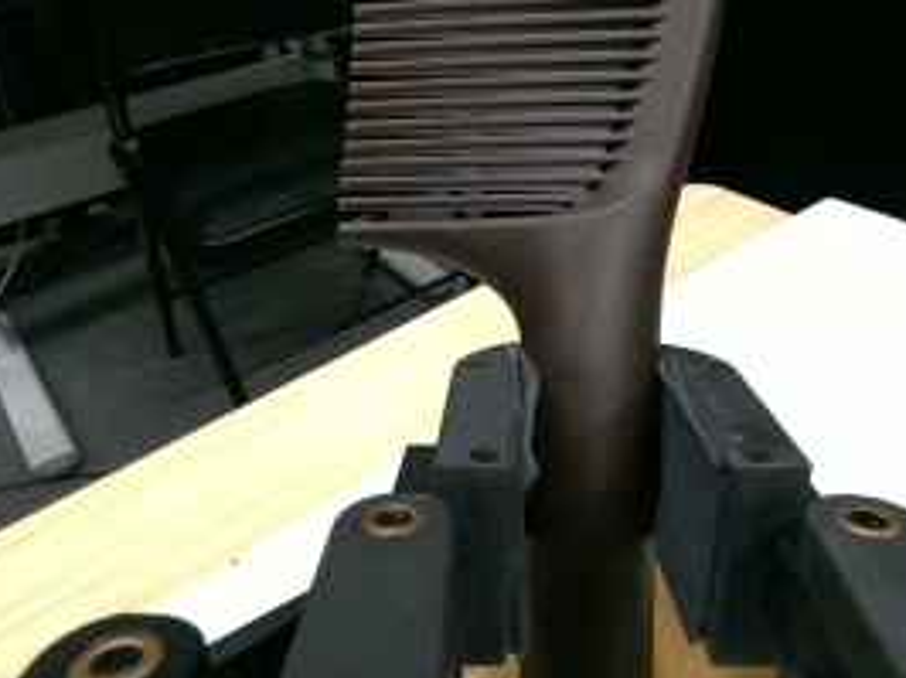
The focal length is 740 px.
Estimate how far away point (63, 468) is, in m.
1.182
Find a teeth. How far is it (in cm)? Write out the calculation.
Pixel: (495, 93)
Endpoints: (349, 107), (635, 107)
Apparent span = 635 - 349 = 286 px
True span ≈ 3.9 cm
Distance = focal length * true span / apparent span = 740 * 3.9 / 286 = 10.1 cm
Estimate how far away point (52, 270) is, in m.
1.628
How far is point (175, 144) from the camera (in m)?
1.051
